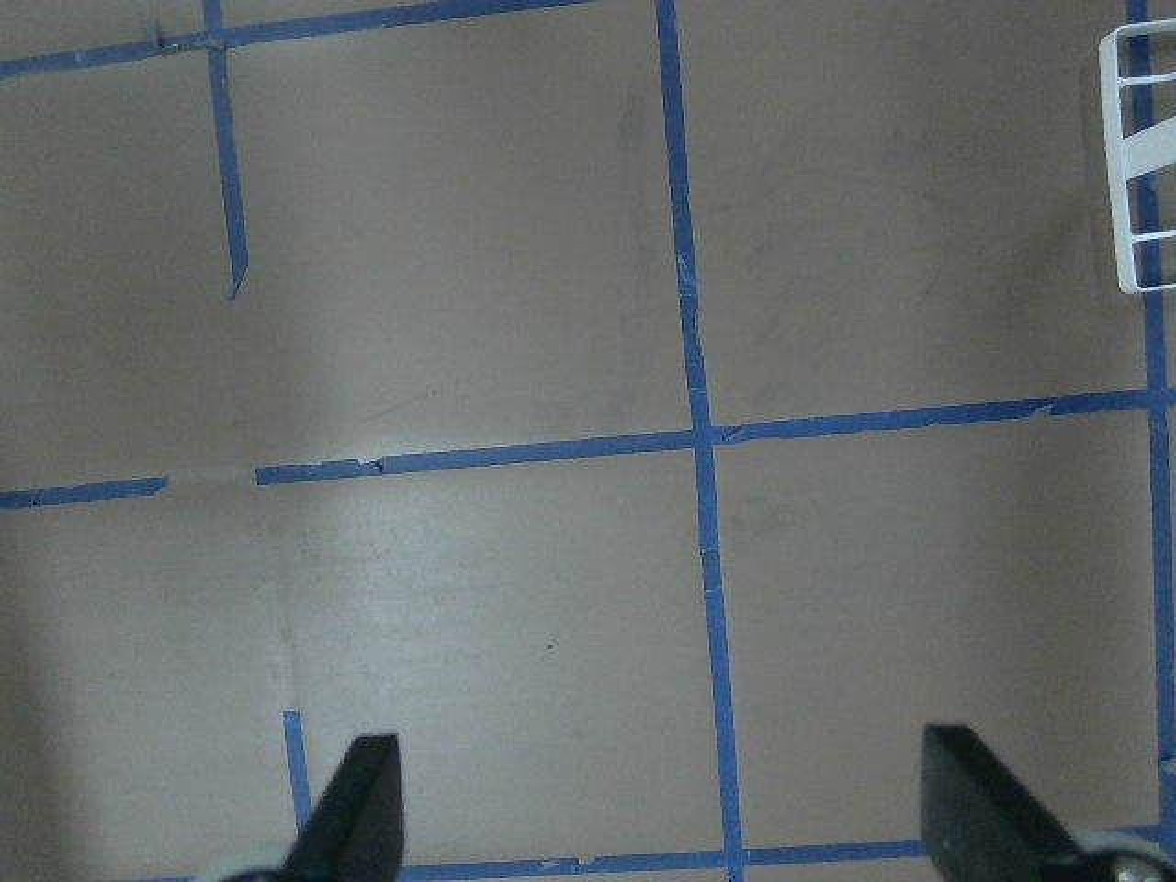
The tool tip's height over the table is three hundred thirteen millimetres.
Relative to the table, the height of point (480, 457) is zero millimetres.
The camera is four hundred sixty-seven millimetres above the table.
